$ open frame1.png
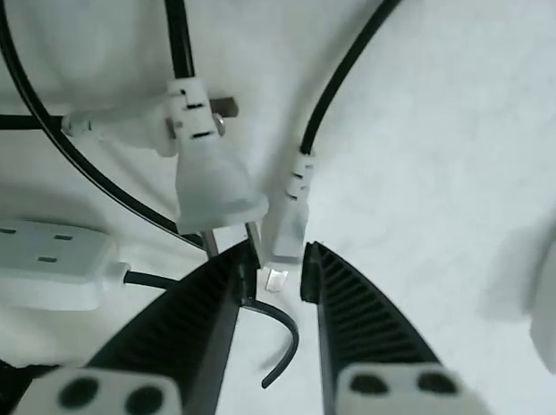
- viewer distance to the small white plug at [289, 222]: 128 millimeters
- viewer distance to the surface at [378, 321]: 96 millimeters
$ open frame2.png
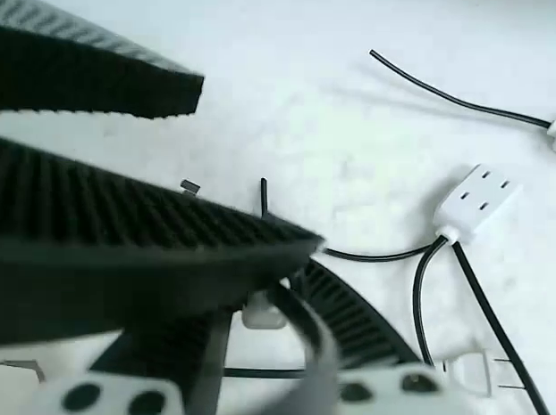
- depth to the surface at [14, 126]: 310 millimeters
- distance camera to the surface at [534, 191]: 255 millimeters
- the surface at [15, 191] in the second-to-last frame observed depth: 156 millimeters
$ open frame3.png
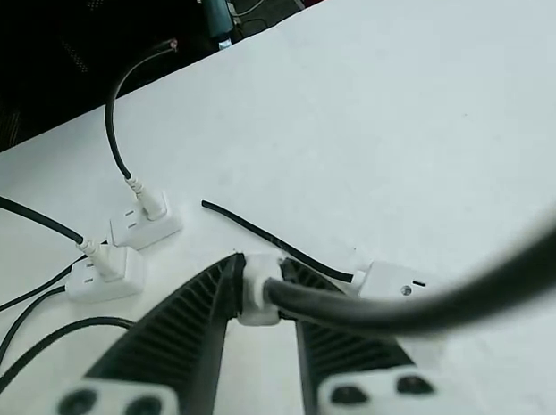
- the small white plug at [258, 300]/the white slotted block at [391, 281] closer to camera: the small white plug
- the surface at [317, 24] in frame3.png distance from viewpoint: 368 millimeters
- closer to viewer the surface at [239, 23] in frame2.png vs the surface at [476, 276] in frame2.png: the surface at [476, 276] in frame2.png
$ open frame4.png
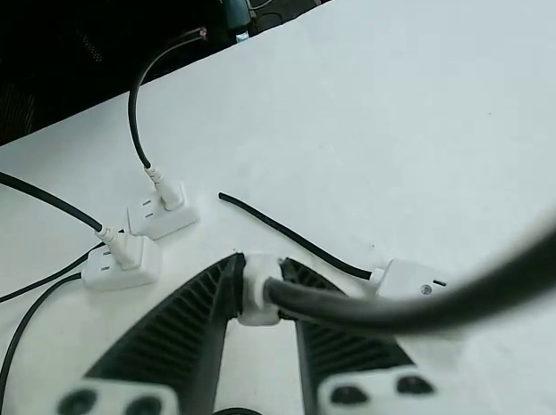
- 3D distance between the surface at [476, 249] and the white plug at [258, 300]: 163 millimeters
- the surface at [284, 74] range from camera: 349 millimeters
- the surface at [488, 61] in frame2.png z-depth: 309 millimeters
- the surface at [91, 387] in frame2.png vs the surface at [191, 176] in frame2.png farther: the surface at [191, 176] in frame2.png
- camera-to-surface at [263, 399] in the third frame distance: 225 millimeters
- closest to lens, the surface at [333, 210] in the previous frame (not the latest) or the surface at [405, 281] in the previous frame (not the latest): the surface at [405, 281] in the previous frame (not the latest)
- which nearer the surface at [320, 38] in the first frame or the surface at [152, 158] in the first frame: the surface at [320, 38] in the first frame
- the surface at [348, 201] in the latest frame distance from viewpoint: 271 millimeters
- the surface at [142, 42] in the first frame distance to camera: 115 millimeters
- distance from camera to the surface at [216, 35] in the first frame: 112 millimeters
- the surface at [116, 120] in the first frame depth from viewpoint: 112 millimeters
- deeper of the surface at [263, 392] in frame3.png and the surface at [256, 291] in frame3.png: the surface at [263, 392] in frame3.png
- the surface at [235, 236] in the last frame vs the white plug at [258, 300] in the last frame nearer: the white plug at [258, 300] in the last frame
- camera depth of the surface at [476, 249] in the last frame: 232 millimeters
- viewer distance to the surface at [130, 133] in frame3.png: 368 millimeters
